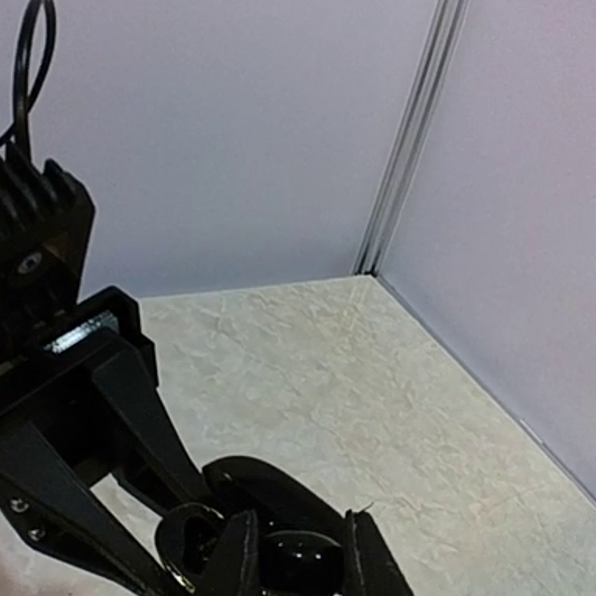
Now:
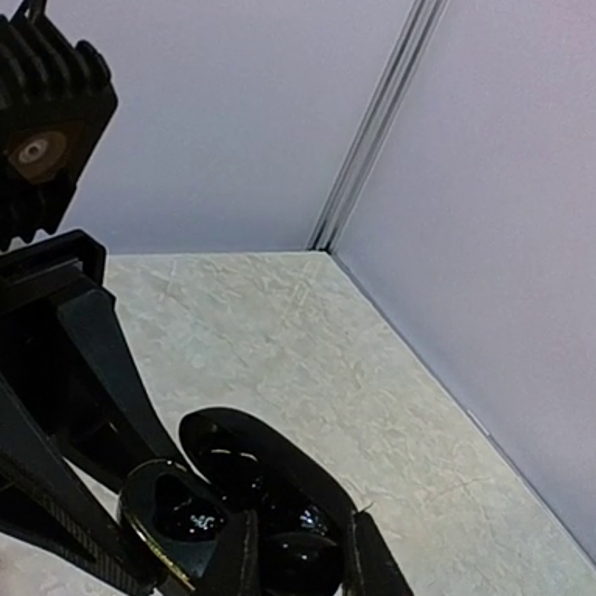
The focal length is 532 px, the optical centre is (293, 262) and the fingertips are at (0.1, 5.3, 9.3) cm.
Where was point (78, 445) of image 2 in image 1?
[132, 481]
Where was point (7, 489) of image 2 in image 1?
[63, 534]
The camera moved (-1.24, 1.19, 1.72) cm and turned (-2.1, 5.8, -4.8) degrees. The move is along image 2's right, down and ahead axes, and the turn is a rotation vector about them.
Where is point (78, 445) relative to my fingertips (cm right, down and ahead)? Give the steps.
Match in image 1: (132, 481)
Lens distortion: too large to triangulate
Depth ≈ 16.5 cm
Right of the camera ≈ -7.4 cm
Down from the camera ≈ 6.3 cm
Offset = (right, down, depth) - fingertips = (-7.4, 6.3, 16.5) - (0.1, 5.3, 9.3) = (-7.5, 1.0, 7.2) cm
Between the fingers? no
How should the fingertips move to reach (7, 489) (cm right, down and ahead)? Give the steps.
Match in image 1: (63, 534)
Lens distortion: too large to triangulate
Depth ≈ 13.3 cm
Right of the camera ≈ -8.6 cm
Down from the camera ≈ 6.8 cm
Offset = (right, down, depth) - fingertips = (-8.6, 6.8, 13.3) - (0.1, 5.3, 9.3) = (-8.7, 1.5, 4.0) cm
Between the fingers? no
